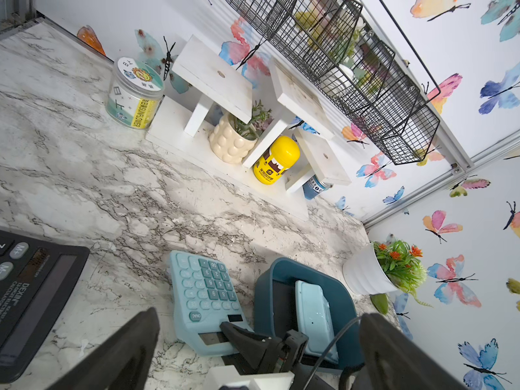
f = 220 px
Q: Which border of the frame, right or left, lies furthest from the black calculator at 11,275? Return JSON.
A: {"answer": "right"}
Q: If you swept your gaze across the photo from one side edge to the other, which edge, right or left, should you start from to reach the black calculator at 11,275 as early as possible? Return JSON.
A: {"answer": "left"}
